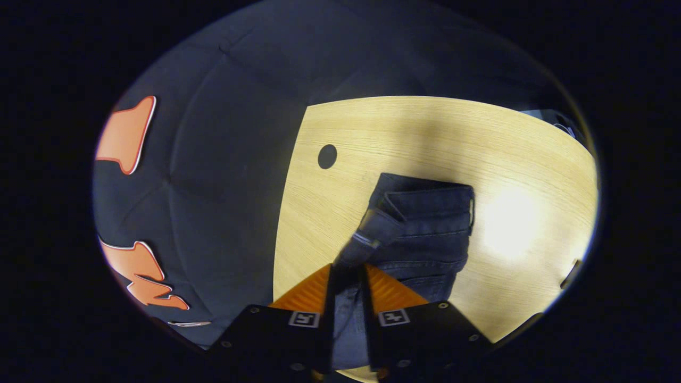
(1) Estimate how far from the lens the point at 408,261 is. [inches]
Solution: The depth is 6.9 in.
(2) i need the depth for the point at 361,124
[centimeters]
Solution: It's roughly 30.4 cm from the lens.
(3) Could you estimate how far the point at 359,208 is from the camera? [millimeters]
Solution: Depth: 298 mm.
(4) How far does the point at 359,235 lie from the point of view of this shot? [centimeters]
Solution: It's about 13.4 cm away.
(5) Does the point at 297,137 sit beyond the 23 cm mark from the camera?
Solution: Yes.
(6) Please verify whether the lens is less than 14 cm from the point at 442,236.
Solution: No.
